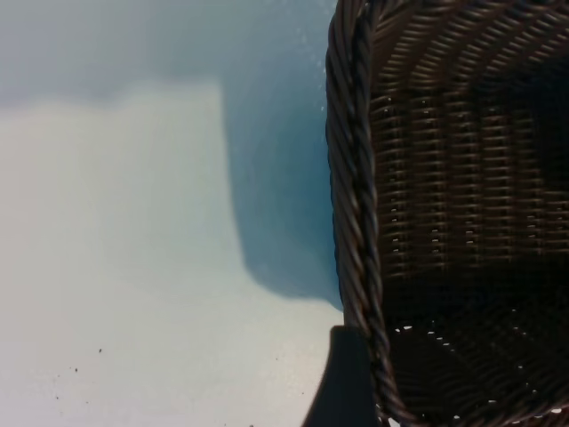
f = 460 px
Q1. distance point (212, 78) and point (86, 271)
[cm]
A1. ~13.0 cm

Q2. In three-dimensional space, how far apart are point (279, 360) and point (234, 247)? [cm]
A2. ~7.7 cm

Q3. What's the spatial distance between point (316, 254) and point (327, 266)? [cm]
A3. ~1.1 cm

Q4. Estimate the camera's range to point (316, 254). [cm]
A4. ~29.1 cm

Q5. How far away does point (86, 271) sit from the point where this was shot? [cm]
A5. ~25.4 cm

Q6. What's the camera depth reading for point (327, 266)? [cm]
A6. ~29.4 cm

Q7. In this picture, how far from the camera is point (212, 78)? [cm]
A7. ~26.9 cm

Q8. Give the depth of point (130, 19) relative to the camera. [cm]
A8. ~25.5 cm

